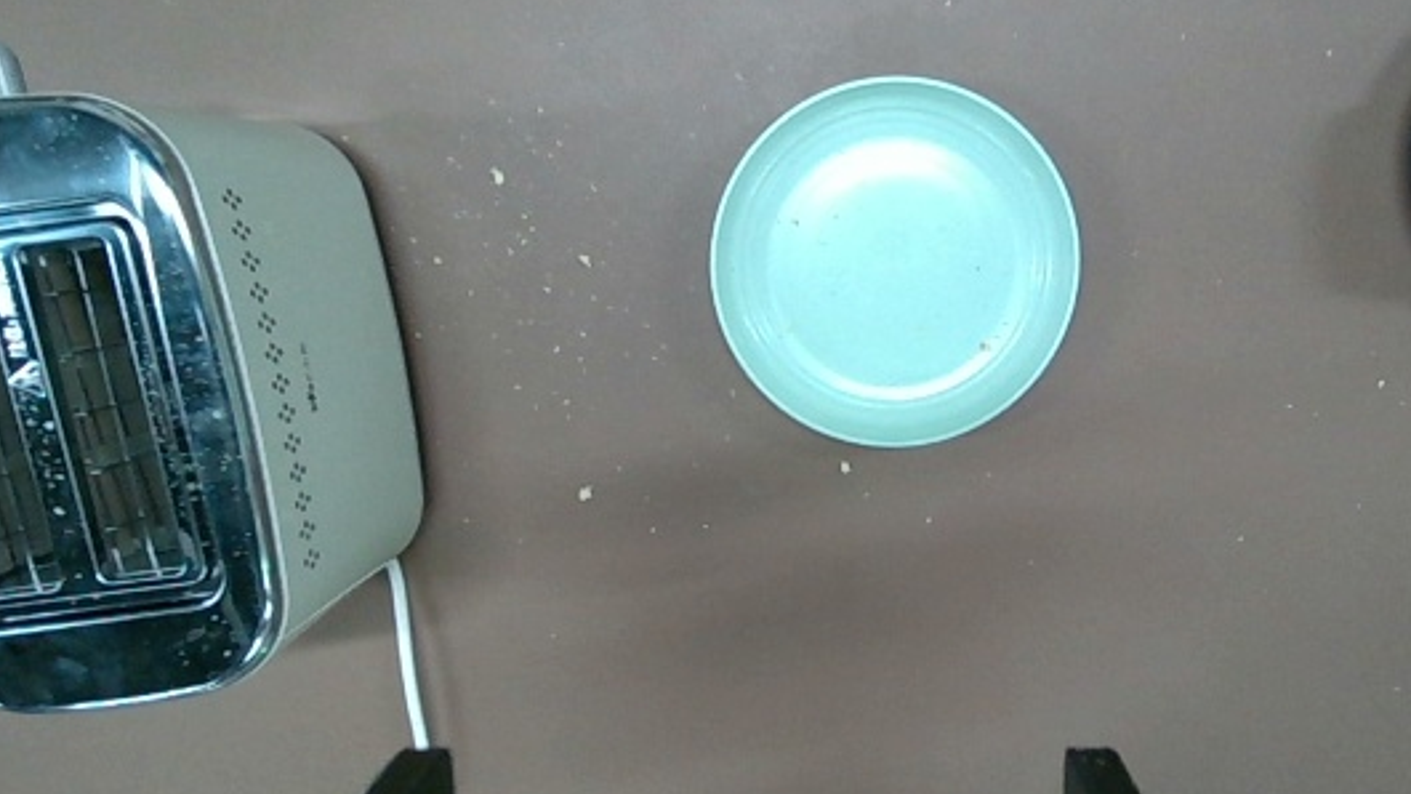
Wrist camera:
Hey, how wide's the blue plate located at (x=893, y=233) in metres?
0.198 metres
What is the Euclidean distance between the blue plate located at (x=893, y=233) and the toaster located at (x=195, y=472) in metres?
0.350 metres
Please tell me the depth of the blue plate located at (x=893, y=233) as seen from the camera. Report lengths in metres.
0.568 metres
